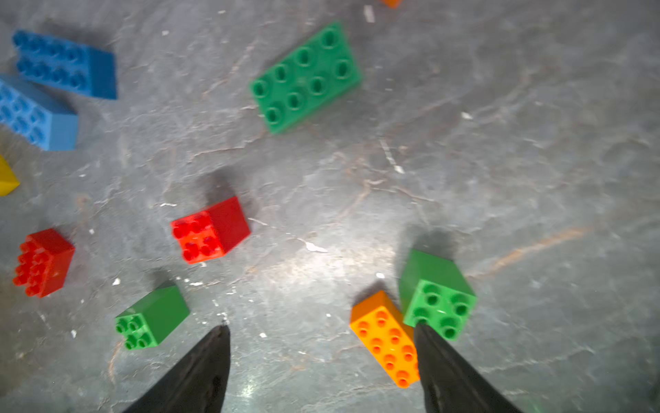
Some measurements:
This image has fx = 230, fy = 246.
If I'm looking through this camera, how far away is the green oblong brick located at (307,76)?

13.7 centimeters

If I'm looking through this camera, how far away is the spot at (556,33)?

12.4 centimeters

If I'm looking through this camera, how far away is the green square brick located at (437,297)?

13.5 centimeters

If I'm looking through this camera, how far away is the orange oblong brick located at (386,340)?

17.4 centimeters

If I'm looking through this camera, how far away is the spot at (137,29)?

16.9 centimeters

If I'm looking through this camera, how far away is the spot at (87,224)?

22.9 centimeters

